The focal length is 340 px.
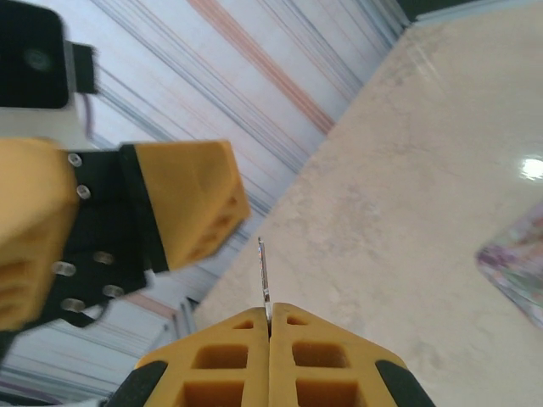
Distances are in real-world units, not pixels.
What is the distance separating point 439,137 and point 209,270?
508 mm

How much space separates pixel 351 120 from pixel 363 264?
30.5 cm

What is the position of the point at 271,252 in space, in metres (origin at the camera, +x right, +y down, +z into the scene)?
(0.003, 0.088, 0.578)

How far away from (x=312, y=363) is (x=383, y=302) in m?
0.326

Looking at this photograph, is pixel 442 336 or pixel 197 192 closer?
pixel 197 192

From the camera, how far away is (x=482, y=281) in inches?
12.01

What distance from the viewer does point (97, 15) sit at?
51.2 cm

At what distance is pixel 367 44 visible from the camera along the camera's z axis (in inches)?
27.34

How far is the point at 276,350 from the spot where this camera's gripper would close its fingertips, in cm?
2.7

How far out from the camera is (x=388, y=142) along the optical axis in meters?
0.508

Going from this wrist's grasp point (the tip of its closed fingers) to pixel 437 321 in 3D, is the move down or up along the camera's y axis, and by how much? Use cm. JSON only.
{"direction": "down", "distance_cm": 8.1}

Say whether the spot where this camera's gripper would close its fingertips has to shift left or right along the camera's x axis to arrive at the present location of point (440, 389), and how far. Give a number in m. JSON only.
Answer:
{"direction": "right", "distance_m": 0.146}

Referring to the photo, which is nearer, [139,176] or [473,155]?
[139,176]

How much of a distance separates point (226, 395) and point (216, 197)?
2.61 inches

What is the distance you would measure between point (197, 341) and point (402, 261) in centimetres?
35.1

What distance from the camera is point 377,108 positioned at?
1.896 feet

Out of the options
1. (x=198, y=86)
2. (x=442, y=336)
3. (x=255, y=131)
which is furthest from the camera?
(x=255, y=131)

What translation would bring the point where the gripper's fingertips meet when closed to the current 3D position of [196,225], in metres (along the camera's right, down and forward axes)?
(-0.028, -0.025, 0.032)

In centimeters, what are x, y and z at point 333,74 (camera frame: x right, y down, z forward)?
(13.1, -26.3, 68.9)

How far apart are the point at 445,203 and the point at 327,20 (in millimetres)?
455

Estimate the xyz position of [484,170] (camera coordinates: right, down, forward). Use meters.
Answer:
(0.237, -0.035, 0.366)

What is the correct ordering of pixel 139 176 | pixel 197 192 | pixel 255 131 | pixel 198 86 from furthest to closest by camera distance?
pixel 255 131 > pixel 198 86 > pixel 139 176 > pixel 197 192

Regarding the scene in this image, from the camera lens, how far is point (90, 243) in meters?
0.140

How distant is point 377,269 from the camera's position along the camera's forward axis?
0.397m

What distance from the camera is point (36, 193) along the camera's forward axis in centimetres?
6.7

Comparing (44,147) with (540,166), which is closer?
(44,147)

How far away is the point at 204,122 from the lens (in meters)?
0.622
